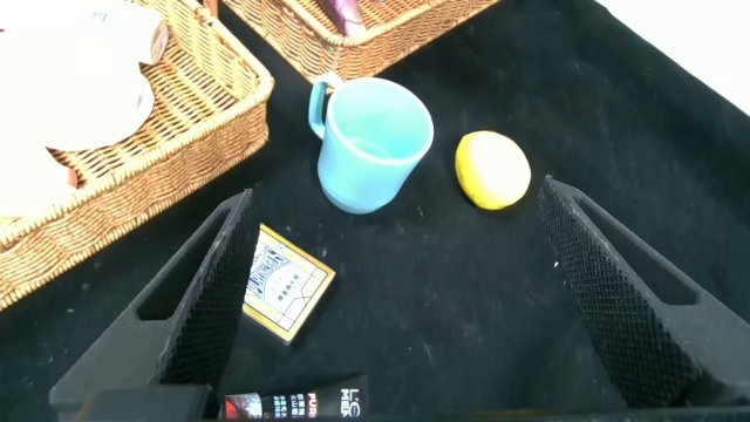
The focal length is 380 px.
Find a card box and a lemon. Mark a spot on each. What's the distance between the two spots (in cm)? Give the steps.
Card box: at (281, 287), depth ≈ 27.6 cm
Lemon: at (492, 170), depth ≈ 34.5 cm
Gap in the image plane ≈ 20.0 cm
Depth gap = 34.5 − 27.6 = 6.9 cm
Distance = √(gap in the image plane² + depth gap²) = √(20.0² + 6.9²) = 21.2 cm
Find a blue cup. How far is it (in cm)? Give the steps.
Pixel: (369, 134)
Opposite edges: (368, 213), (372, 78)
Size in pixels = √((372 − 368)² + (213 − 78)²) = 135 px
Physical size ≈ 11.1 cm
Distance from the camera = focal length × physical size / size in pixels = 380 × 11.1 / 135 = 31.2 cm
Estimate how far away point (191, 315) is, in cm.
7.6
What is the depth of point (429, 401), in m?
0.277
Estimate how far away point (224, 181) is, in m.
0.324
